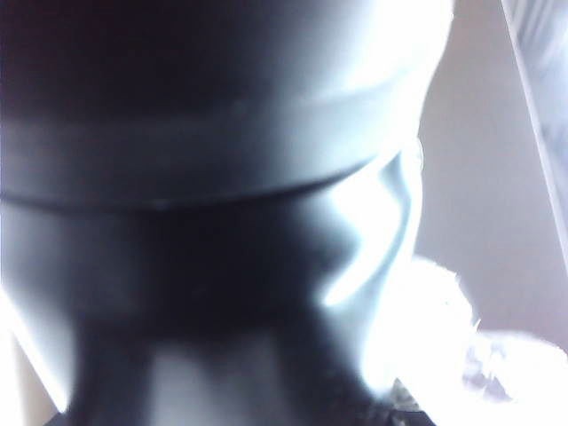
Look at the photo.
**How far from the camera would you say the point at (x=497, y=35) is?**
From the viewpoint of this photo, the point at (x=497, y=35) is 53.5 cm away.

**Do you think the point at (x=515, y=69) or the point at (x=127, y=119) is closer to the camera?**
Looking at the point at (x=515, y=69) and the point at (x=127, y=119), the camera sits closer to the point at (x=127, y=119).

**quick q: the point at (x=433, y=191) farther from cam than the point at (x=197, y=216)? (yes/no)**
Yes.

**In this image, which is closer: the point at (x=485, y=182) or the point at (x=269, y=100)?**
Comparing the point at (x=485, y=182) with the point at (x=269, y=100), the nearer to the camera is the point at (x=269, y=100).

